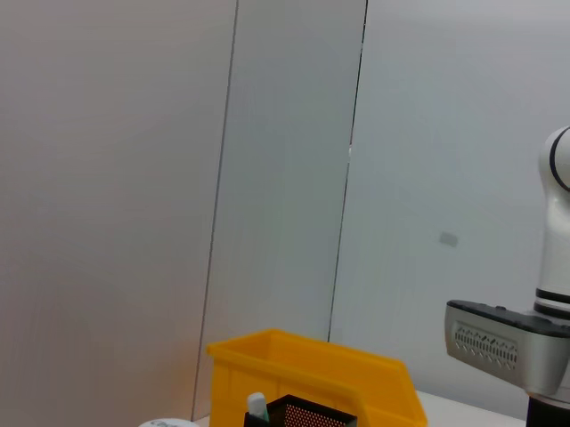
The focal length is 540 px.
Question: Would you say the surface at (362, 209) is behind the pen holder at (307, 414), depth-wise, from the camera's view? (Y/N)
Answer: Y

Question: Would you say the surface at (450, 197) is behind the glue stick at (256, 406), depth-wise, from the camera's view? (Y/N)
Answer: Y

Question: Would you say the surface at (60, 247) is behind the surface at (389, 210), depth-wise, from the camera's view? (Y/N)
Answer: N

Question: Would you say the surface at (143, 107) is behind the surface at (346, 234), depth-wise, from the camera's view? (Y/N)
Answer: N

Question: Find the distance between the surface at (109, 110) and the camera. Measure in centimetres. Reply in plain English.
Answer: Close to 51.3 cm.

Question: how far is it the pen holder at (307, 414) to the surface at (143, 107)
Measure in centimetres. Reply in plain English.
Answer: The distance is about 33.8 cm.

